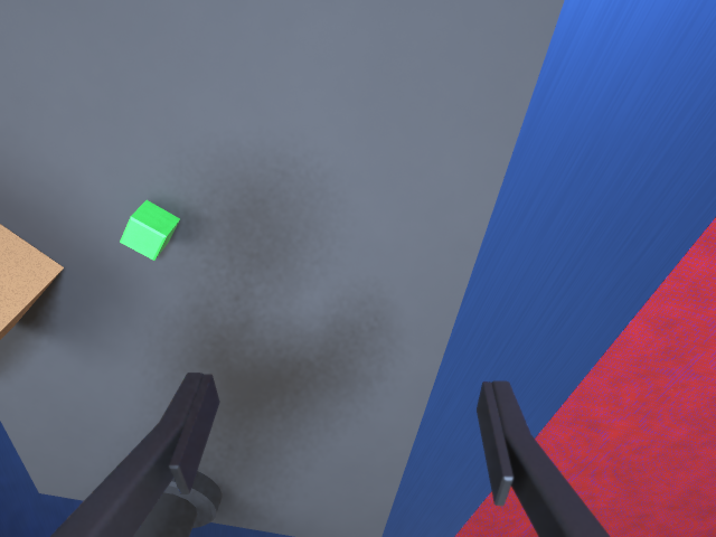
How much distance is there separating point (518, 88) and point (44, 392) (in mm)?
437

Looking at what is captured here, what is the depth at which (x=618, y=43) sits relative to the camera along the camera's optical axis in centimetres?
21.3

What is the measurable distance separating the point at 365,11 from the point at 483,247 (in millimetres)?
142

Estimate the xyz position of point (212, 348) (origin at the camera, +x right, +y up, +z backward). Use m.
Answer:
(-0.109, -0.060, -0.360)

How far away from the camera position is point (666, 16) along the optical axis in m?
0.205

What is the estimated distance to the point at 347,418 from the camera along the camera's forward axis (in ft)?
1.291

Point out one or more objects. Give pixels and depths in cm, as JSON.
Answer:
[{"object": "cube", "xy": [149, 229], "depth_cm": 27.3}]

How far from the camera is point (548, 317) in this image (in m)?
0.309

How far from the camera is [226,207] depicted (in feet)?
0.935

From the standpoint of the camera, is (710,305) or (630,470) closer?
(710,305)

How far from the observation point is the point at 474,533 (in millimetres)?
1718

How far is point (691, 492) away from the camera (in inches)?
56.70

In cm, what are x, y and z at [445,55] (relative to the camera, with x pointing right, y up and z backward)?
(4.1, 9.8, -22.3)

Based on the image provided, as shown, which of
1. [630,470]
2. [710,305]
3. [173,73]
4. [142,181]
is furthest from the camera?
[630,470]

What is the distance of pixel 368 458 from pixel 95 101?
0.339 m

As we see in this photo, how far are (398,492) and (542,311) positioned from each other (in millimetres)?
247

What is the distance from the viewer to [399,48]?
0.223 meters

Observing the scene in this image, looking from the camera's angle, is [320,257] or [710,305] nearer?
[320,257]
